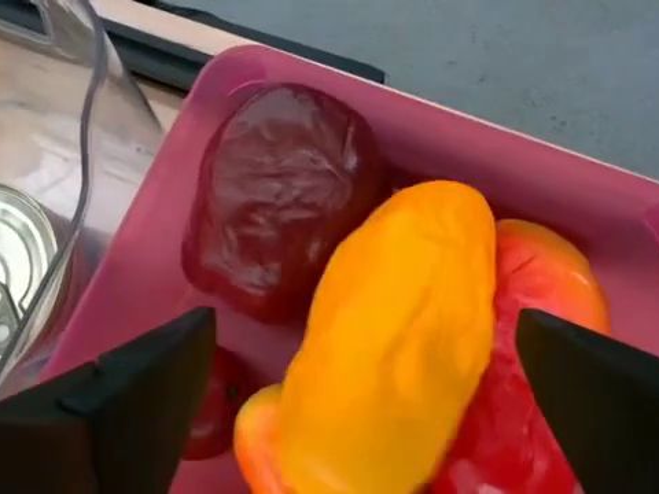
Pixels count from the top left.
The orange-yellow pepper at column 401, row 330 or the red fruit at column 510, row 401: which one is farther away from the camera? the red fruit
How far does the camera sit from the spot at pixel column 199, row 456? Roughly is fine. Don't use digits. one hundred seventy-three millimetres
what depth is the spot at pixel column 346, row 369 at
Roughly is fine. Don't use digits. one hundred eighteen millimetres
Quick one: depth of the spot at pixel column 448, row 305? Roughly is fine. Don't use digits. one hundred twenty-nine millimetres
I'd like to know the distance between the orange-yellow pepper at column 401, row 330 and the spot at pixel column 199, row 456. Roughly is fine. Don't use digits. one hundred five millimetres
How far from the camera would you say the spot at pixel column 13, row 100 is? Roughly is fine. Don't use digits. two hundred forty-nine millimetres
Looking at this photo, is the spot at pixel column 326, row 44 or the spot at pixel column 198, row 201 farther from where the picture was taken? the spot at pixel column 326, row 44
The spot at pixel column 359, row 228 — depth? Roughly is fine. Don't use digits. one hundred fifty-two millimetres
